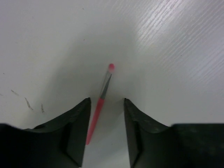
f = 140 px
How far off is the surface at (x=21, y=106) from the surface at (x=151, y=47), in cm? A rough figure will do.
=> about 16 centimeters
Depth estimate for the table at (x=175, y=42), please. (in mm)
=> about 127 millimeters
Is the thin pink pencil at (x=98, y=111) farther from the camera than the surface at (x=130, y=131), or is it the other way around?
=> the thin pink pencil at (x=98, y=111)
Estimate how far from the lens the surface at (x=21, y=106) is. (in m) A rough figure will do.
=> about 0.16 meters
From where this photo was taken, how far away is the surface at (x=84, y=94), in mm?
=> about 151 millimeters
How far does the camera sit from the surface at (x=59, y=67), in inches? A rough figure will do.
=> about 6 inches
